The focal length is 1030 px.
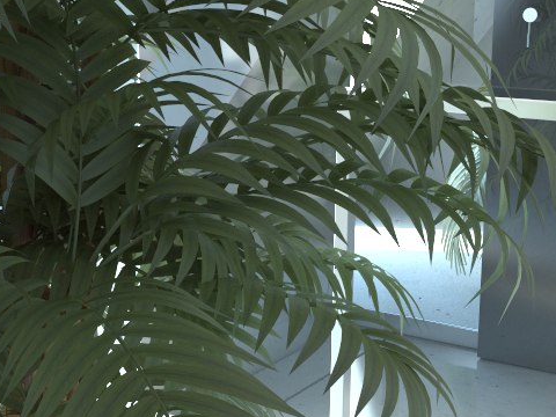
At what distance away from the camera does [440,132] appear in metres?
0.79

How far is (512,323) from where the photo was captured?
6.32 ft

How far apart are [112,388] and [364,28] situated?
0.44 m

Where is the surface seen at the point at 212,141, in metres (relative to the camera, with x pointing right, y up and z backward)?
(-0.05, 0.05, -0.80)

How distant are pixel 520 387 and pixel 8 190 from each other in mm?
1404

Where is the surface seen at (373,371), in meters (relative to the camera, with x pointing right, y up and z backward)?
(0.06, -0.11, -0.69)

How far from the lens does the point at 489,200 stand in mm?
1911

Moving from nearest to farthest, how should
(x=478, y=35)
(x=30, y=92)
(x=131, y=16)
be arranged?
(x=30, y=92)
(x=131, y=16)
(x=478, y=35)

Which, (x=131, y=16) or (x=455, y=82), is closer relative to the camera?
(x=131, y=16)

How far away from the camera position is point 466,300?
6.46 ft

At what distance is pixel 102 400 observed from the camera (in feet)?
1.92

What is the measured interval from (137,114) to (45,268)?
0.14 meters

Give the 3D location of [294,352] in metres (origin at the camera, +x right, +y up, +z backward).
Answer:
(0.04, -0.31, -2.21)

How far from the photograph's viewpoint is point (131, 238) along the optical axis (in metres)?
0.82

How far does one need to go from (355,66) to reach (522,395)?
1.28 metres

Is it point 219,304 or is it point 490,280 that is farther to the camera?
point 490,280

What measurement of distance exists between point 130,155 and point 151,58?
4.92ft

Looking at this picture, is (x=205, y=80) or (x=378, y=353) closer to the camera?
(x=378, y=353)

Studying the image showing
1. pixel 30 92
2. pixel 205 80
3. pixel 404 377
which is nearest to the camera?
pixel 404 377

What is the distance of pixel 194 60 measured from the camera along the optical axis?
7.30 ft

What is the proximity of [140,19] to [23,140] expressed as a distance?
5.4 inches

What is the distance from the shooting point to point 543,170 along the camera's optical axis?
72.6 inches

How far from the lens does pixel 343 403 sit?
201 cm
